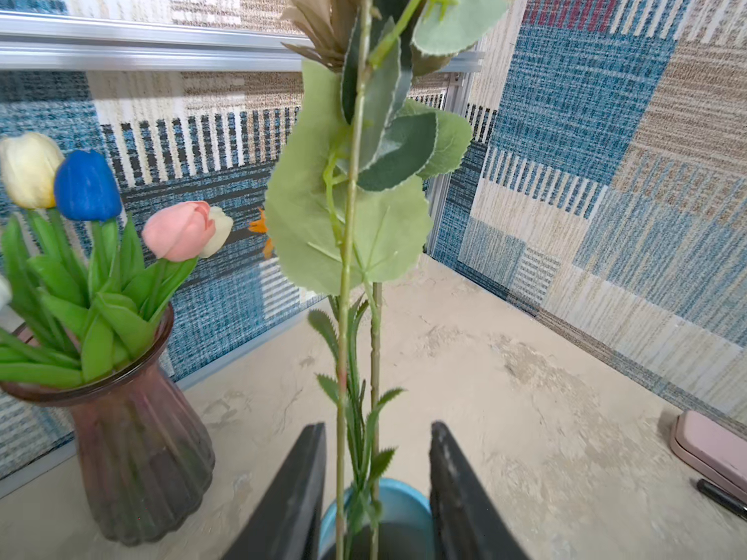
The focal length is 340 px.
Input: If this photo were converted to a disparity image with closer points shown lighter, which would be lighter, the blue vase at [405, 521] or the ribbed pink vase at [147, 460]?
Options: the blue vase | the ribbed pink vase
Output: the blue vase
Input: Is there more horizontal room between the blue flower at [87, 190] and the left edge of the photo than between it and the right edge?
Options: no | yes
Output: no
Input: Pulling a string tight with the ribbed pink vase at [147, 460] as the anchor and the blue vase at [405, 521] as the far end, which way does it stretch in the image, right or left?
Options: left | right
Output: right
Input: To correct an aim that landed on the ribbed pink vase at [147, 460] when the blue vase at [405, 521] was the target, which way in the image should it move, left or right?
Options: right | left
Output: right
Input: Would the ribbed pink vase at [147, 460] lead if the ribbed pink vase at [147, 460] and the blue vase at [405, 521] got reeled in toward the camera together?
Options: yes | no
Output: no
